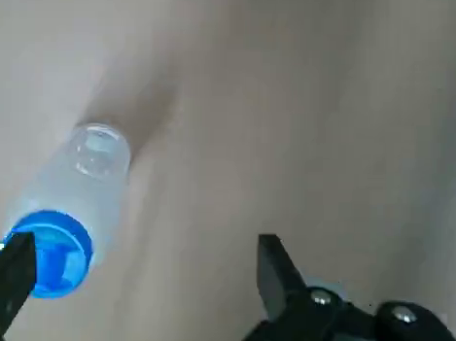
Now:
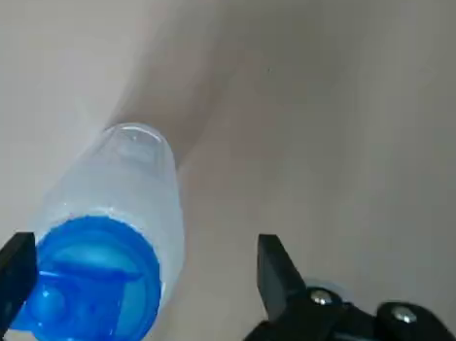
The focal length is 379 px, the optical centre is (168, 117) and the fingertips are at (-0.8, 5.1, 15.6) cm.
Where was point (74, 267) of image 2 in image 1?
[47, 246]
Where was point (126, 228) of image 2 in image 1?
[70, 220]
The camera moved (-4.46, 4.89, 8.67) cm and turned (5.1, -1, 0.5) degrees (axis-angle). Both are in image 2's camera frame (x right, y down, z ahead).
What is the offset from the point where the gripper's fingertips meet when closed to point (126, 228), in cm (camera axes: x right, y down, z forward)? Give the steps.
In image 1: (70, 220)
Lens distortion: small
Corrected for the turn = (70, 220) rotated by (-5.1, 1, -0.5) degrees = (75, 258)
Shift in x = 75 - 126 = -51 px
Pixels from centre = 75 - 168 = -93 px
Depth = (focal length × move right - pixels from centre × move ahead) / shift = (379 × (-4.46) - (-93) × 8.67) / (-51) = (-1690.34 - (-806.31)) / (-51) = -884.03 / (-51) = 17.3 cm
Right of the camera = (x - centre x) × depth / focal length = (126 - 168) × 17.3 / 379 = -1.9 cm
Down from the camera = (y - centre y) × depth / focal length = (228 - 117) × 17.3 / 379 = 5.1 cm
From the fingertips = (right, down, depth) - fingertips = (-1.9, 5.1, 17.3) - (-0.8, 5.1, 15.6) = (-1.1, 0.0, 1.7) cm
Would closing now pinch that exact spot? no
